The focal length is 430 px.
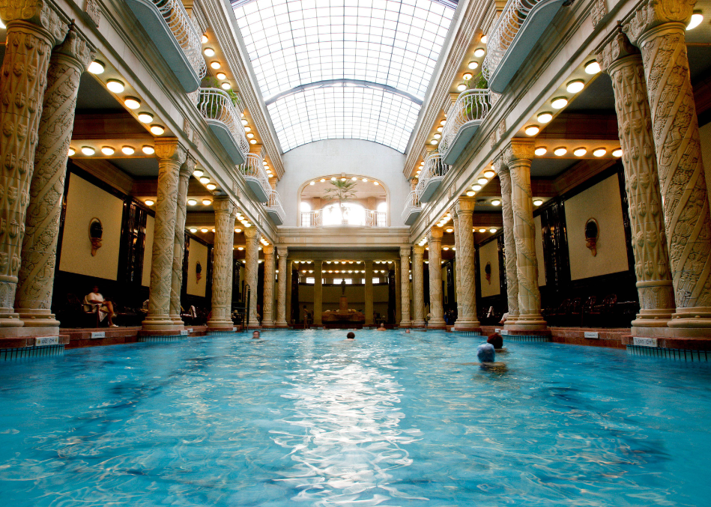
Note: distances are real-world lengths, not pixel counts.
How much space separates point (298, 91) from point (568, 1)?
20869 mm

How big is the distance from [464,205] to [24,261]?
12297mm

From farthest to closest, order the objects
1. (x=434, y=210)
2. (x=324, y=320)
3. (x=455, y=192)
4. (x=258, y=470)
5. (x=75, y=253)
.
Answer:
1. (x=324, y=320)
2. (x=434, y=210)
3. (x=455, y=192)
4. (x=75, y=253)
5. (x=258, y=470)

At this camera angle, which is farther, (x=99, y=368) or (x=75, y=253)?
(x=75, y=253)

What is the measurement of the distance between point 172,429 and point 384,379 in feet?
7.37

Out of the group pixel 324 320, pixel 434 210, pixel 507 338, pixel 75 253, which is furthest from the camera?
pixel 324 320

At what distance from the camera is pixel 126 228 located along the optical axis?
51.1ft

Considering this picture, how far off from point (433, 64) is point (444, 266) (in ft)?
52.5

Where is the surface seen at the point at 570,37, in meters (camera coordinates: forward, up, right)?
(7.74, 3.94, 3.92)

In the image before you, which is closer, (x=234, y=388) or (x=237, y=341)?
(x=234, y=388)

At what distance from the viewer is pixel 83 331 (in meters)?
8.21

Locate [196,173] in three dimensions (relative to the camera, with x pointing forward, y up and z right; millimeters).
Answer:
(12966, 2405, -4756)

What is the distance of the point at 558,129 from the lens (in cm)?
1056

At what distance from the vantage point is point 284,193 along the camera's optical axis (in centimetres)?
2791

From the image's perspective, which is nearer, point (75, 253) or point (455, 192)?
point (75, 253)

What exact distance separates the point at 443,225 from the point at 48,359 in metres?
15.9

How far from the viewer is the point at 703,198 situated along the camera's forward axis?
523cm

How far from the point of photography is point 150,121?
32.6ft

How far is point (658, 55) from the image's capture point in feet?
18.3

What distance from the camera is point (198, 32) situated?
1080cm

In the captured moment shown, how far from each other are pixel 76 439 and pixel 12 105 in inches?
212

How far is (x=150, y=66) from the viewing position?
9121mm

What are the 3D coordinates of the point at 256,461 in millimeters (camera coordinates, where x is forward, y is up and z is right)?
(1709, -822, -389)
